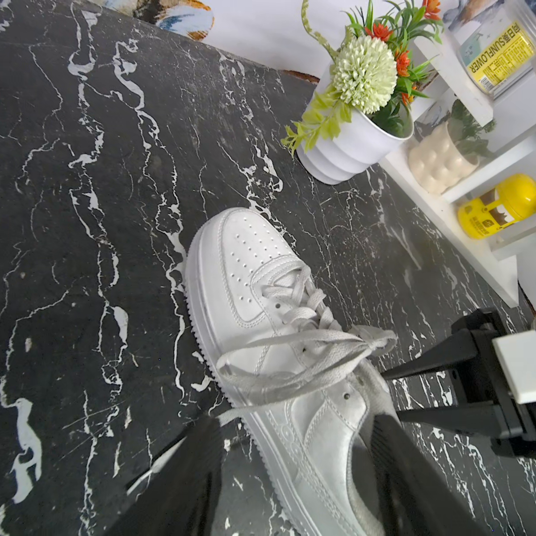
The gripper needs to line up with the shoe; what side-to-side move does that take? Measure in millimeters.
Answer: Left 3 millimeters.
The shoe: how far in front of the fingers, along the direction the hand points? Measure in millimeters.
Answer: 87 millimeters.
